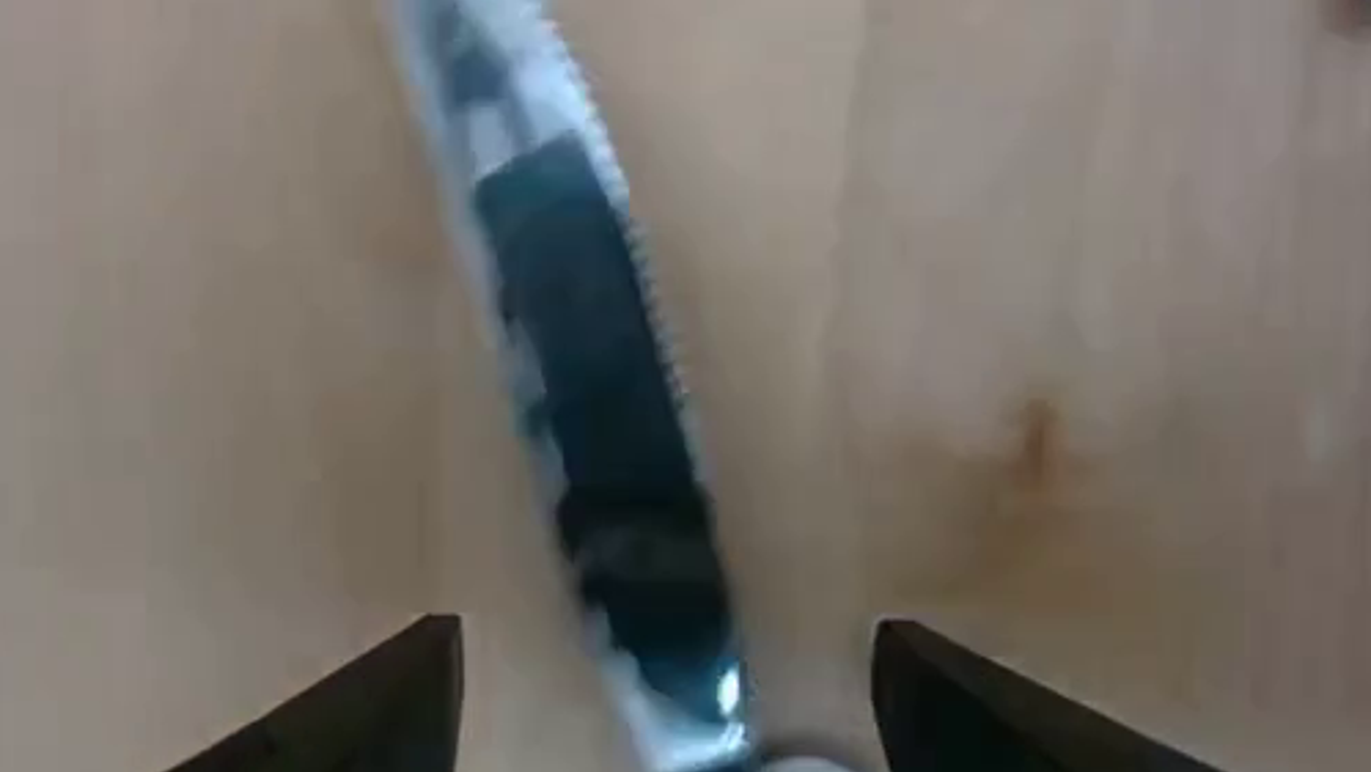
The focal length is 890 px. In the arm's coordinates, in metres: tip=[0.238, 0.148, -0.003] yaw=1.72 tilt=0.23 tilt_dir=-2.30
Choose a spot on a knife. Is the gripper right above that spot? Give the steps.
Knife: pixel (586, 410)
Going straight down, the gripper lands at: (670, 642)
Gap right in the picture ≈ -0.011 m
Gap up in the picture ≈ 0.029 m
Picture right, in the arm's axes = (cos(yaw), sin(yaw)) = (cos(1.72), sin(1.72)) = (-0.149, 0.989)
Picture up, in the arm's axes = (-sin(yaw), cos(yaw)) = (-0.989, -0.149)
Move = gap right · picture right + gap up · picture up = -0.011 · (-0.149, 0.989) + 0.029 · (-0.989, -0.149) = (-0.027, -0.015) m
Target = tip + move = (0.238, 0.148) + (-0.027, -0.015) = (0.211, 0.133) m
Length of the move = √((-0.027)² + (-0.015)²) = 0.031 m
Lined up (within 0.02 m)? 0.031 ≥ 0.02, so no
